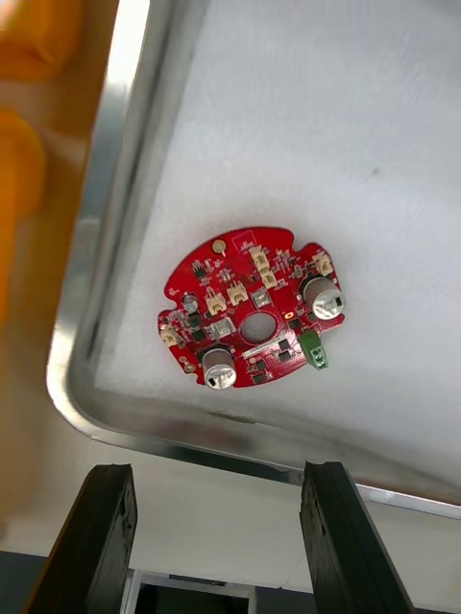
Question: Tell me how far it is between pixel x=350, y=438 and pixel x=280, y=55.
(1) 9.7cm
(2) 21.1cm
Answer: 2

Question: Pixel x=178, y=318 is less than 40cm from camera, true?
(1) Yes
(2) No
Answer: 1

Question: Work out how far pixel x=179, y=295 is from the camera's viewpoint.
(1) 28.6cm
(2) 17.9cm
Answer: 2

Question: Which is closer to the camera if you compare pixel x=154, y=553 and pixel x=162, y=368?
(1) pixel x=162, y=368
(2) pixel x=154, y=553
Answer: 1

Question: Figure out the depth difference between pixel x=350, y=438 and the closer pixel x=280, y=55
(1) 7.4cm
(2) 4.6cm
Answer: 1

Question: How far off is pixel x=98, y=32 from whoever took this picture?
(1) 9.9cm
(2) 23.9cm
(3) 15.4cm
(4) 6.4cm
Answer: 3

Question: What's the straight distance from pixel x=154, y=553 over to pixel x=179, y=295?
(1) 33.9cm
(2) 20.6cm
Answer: 2

